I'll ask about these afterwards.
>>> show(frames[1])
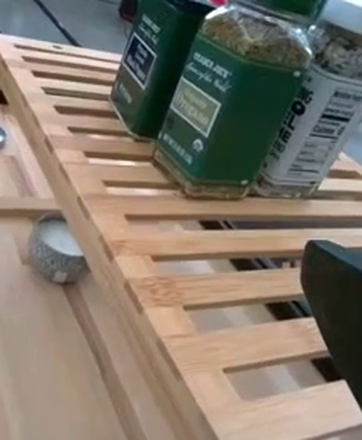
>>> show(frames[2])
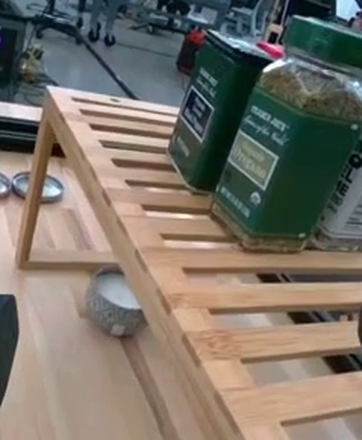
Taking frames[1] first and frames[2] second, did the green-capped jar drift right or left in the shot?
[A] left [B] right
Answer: B
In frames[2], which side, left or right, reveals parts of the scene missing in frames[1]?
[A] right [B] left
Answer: B
